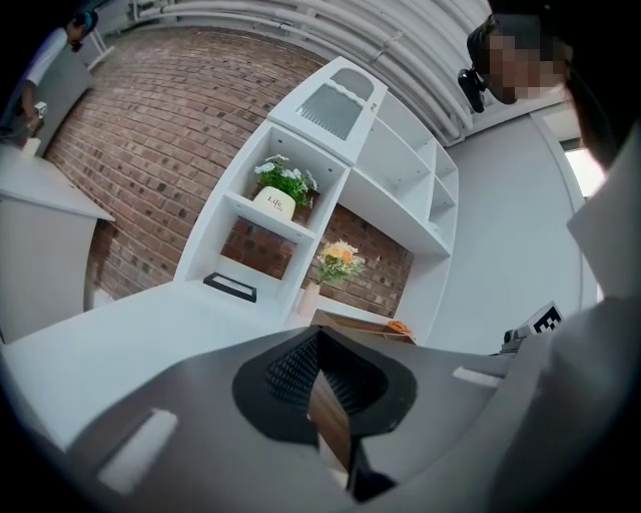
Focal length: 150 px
What's the range from the camera to point (247, 258) (inches)?
24.3
farther from camera: point (190, 275) or point (321, 134)?
point (321, 134)
Compute the depth of point (210, 158) in camera coordinates. Use inches.
21.4
I want the depth gap: how far behind point (350, 140) is point (440, 321) (inches)?
7.1
What's the camera's distance to point (348, 273) (inches)?
18.7
